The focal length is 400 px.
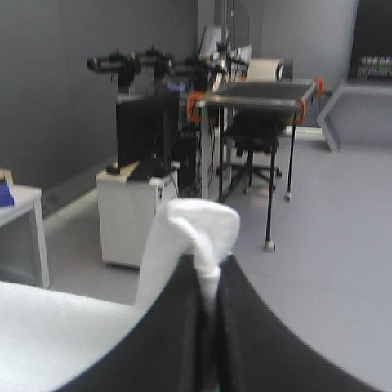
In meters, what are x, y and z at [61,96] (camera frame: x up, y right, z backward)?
(0.759, -1.017, -3.046)

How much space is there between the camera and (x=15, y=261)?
2.45 m

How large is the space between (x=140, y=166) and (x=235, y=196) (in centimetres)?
130.8

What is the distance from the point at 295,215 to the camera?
3.26 metres

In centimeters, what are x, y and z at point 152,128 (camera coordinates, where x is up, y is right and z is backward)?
(40.3, -26.1, -239.6)

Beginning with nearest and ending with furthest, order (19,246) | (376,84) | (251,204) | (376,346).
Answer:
(376,346) → (19,246) → (251,204) → (376,84)

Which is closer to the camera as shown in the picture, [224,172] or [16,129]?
[16,129]

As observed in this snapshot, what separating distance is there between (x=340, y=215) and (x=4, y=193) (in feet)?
8.05

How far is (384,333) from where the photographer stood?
2.04m

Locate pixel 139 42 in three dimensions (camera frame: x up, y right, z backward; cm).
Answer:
(149.7, -55.4, -389.6)

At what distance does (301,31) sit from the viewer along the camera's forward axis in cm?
446.0

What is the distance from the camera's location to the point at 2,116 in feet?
8.48

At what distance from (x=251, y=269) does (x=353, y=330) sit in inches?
27.63

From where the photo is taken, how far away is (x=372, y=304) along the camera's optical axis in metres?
2.24

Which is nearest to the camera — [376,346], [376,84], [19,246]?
[376,346]

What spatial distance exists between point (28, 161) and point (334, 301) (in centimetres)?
222.0

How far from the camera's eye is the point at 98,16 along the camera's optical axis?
3246 millimetres

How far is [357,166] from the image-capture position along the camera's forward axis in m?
4.38

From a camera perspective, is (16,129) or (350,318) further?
(16,129)

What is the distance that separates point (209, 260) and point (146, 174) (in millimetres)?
2317

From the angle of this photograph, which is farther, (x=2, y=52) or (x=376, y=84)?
(x=376, y=84)

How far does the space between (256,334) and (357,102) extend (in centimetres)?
491.4

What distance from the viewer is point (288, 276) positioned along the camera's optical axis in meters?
2.49
